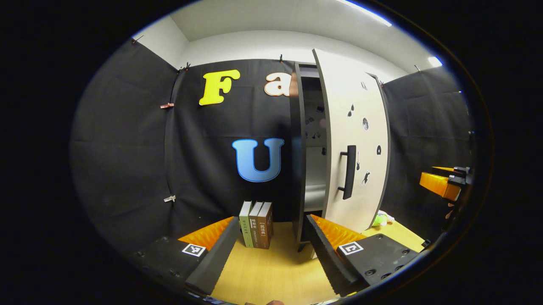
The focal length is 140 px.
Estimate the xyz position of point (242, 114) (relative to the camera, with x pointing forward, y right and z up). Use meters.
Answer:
(0.858, -0.184, 0.305)

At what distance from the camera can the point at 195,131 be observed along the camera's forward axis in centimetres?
80.8

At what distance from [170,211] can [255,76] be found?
1247 mm

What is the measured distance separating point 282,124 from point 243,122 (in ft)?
0.863

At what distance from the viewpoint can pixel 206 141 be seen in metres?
0.835

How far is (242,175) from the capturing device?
2.890ft

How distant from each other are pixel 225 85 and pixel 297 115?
67.1 cm

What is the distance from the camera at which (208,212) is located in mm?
845

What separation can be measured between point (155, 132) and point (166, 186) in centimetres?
40.6

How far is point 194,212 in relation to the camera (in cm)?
80.4

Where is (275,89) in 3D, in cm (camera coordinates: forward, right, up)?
(86.7, 4.3, 53.0)

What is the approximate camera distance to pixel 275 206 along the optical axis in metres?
0.910

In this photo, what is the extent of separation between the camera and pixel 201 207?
0.825 m

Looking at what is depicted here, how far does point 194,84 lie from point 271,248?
133.4cm

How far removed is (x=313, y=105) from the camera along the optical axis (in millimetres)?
733

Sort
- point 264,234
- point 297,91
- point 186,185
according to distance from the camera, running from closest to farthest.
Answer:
point 297,91
point 264,234
point 186,185

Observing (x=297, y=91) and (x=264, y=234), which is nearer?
(x=297, y=91)

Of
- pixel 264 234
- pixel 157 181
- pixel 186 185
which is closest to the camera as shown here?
pixel 264 234

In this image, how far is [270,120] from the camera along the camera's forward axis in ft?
2.880

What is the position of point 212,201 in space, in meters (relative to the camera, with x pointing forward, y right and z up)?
(0.859, -0.415, -0.389)

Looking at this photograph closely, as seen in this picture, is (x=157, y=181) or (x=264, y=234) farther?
(x=157, y=181)

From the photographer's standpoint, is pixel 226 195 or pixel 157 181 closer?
pixel 157 181

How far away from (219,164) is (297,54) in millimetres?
1214
